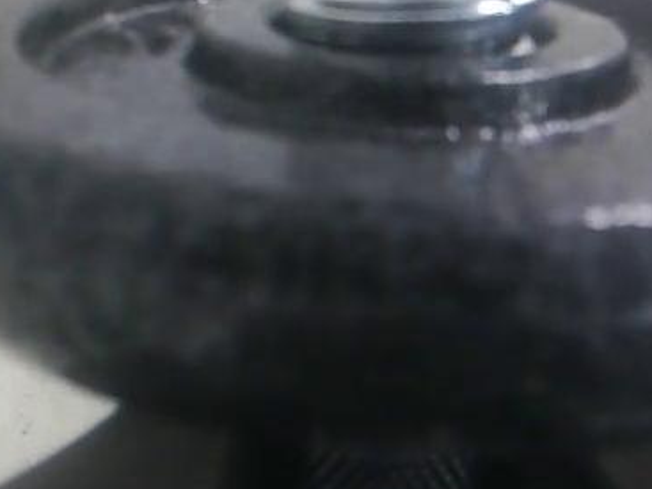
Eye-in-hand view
Which is closer: point (23, 427), point (187, 484)?
=> point (187, 484)
Hey, which is nearer the camera, point (82, 418) or point (157, 447)?
=> point (157, 447)
What's the depth of point (612, 445) in this frame?
=> roughly 7.6 centimeters
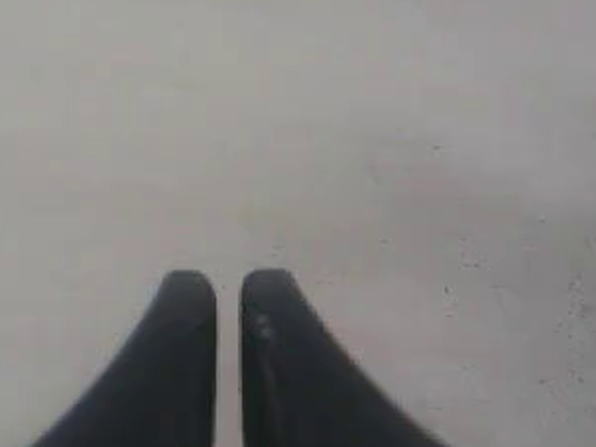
Which is closer: point (42, 243), point (357, 111)?
=> point (42, 243)
Hey, which is nearer the camera, point (575, 357) or point (374, 20)?
=> point (575, 357)
What's the depth of point (378, 341) in this frame?
=> roughly 37.2 centimeters
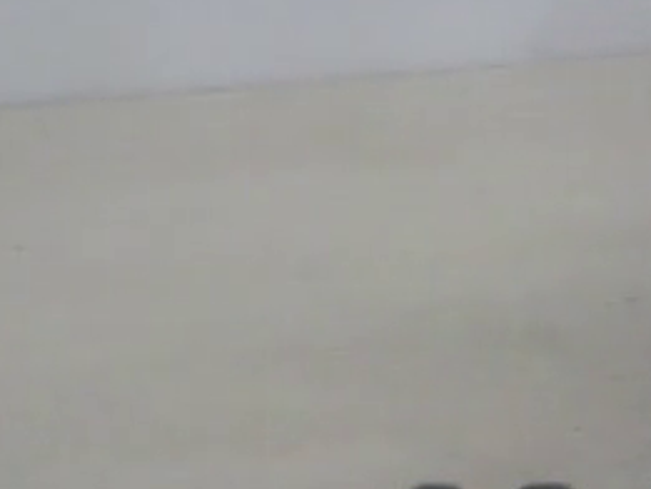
Which is closer: point (36, 91), point (402, 437)?
=> point (402, 437)
Hey, which is nearer the camera, point (240, 410) or point (6, 328)?
=> point (240, 410)
What's the depth of point (140, 6) in this frame?
=> roughly 68.4 centimeters
